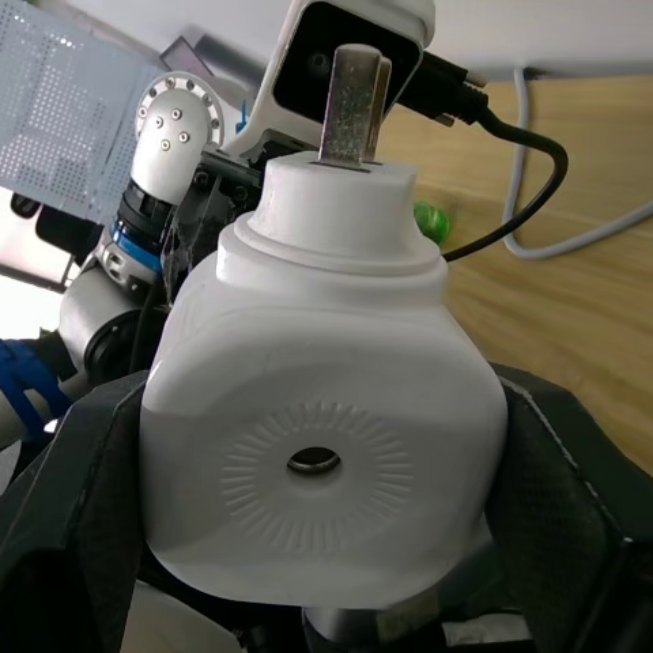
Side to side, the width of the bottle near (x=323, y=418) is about 5.2 cm.
